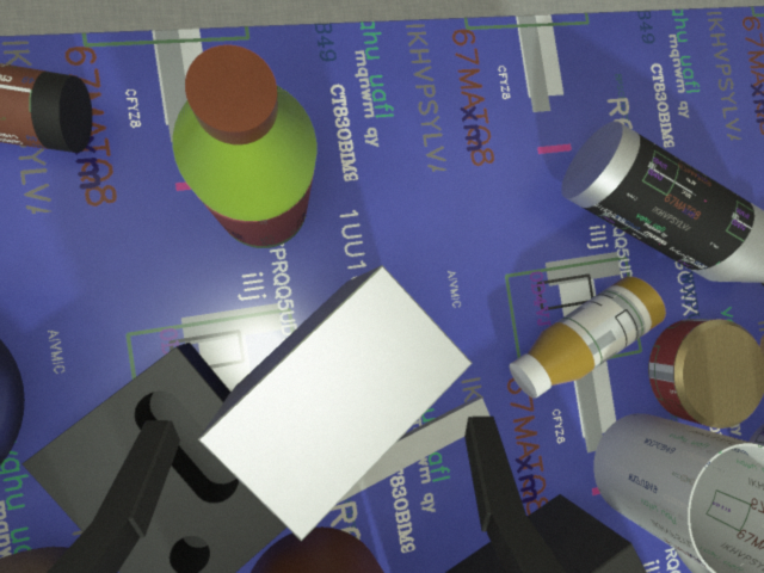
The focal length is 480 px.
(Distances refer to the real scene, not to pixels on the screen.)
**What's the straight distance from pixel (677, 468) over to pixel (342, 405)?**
24.2 cm

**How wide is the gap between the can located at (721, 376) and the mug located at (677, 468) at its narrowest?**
0.7 cm

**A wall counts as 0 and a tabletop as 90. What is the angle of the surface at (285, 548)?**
6 deg

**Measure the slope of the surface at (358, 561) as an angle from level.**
85 deg

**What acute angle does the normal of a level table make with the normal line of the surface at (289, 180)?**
63 deg

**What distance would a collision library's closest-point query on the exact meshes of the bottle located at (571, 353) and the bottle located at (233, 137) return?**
18.3 cm

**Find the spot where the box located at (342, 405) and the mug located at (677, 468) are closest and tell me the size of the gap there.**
18.2 cm

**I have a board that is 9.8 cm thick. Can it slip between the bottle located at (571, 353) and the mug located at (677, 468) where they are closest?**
no

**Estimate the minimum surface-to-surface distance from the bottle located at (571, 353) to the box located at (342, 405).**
8.0 cm

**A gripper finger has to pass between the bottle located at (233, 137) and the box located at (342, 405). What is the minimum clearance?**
5.0 cm

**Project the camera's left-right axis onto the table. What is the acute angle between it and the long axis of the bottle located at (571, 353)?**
31 deg

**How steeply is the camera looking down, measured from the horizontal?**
79 deg

